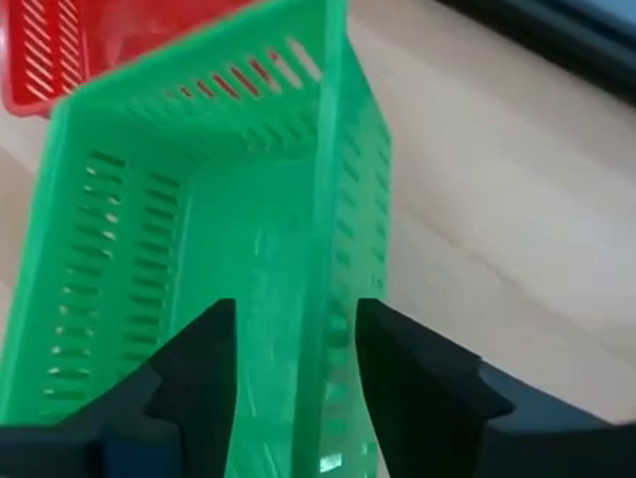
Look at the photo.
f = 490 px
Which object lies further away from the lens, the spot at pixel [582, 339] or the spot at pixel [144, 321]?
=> the spot at pixel [582, 339]
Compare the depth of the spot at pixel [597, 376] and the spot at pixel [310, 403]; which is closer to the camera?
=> the spot at pixel [310, 403]
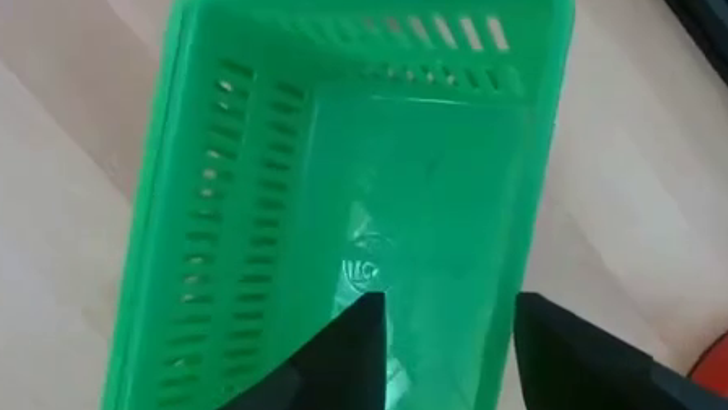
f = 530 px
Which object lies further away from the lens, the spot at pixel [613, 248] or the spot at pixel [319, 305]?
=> the spot at pixel [613, 248]
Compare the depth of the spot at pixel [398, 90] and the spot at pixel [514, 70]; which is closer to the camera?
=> the spot at pixel [514, 70]
